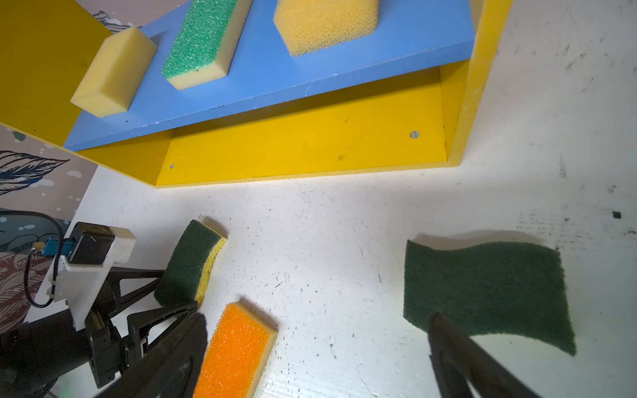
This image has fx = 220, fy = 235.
If I'm looking through this camera, how far away is the surface at (139, 35)?
a: 0.417 m
b: 0.278 m
b
Let me know the depth of the wavy dark green sponge at (189, 262).
a: 0.445 m
b: 0.221 m
c: 0.313 m
c
How far is it from the surface at (139, 35) over to the wavy dark green sponge at (189, 262)?
a: 0.280 m
b: 0.125 m
c: 0.187 m
a
how far away is the surface at (329, 293) from the camera in this shot
a: 0.246 m
b: 0.127 m
c: 0.034 m
d: 0.065 m
a
